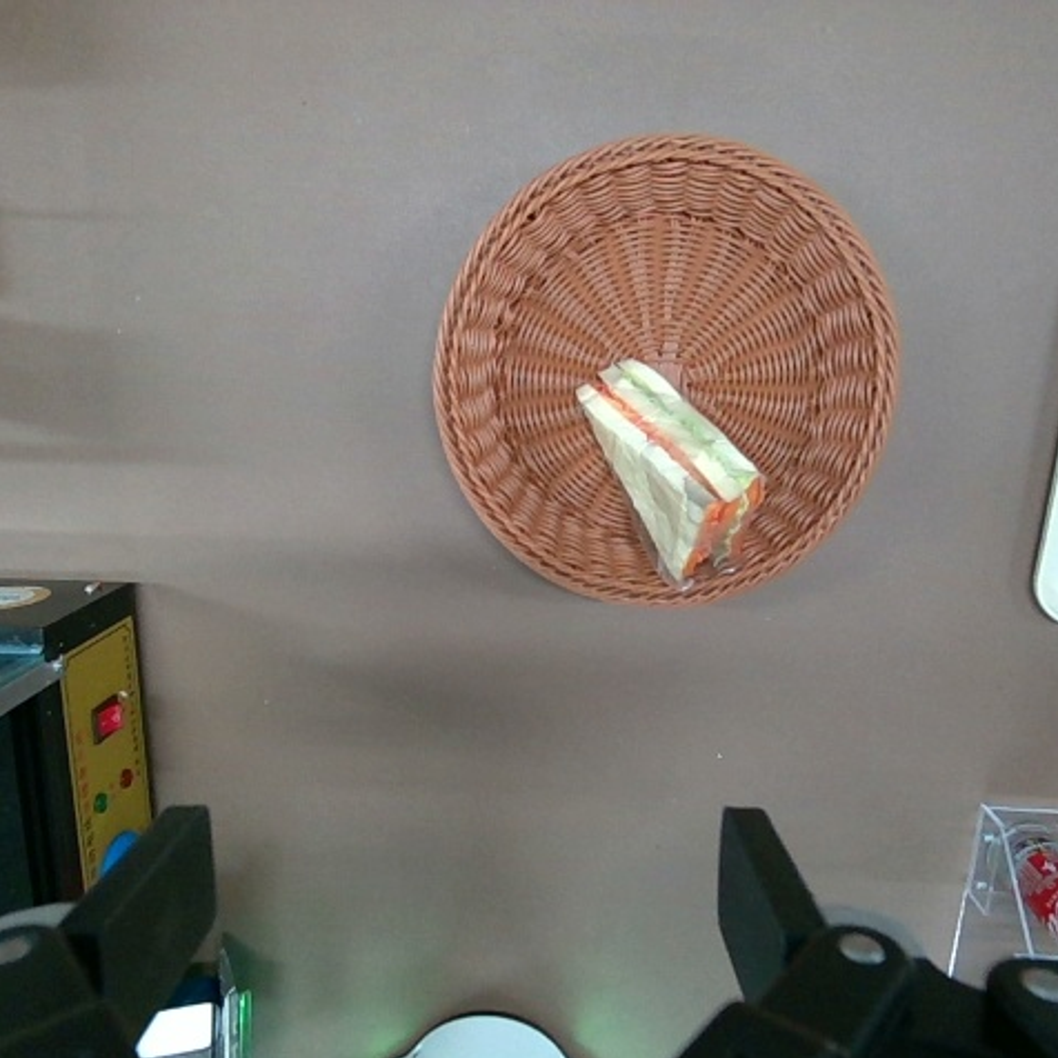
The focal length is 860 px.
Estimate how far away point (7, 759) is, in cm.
52.5
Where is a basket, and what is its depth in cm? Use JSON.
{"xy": [692, 256], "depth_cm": 57.3}
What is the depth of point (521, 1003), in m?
0.706
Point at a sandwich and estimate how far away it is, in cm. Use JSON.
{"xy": [692, 487], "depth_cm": 48.9}
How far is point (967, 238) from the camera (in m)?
0.569
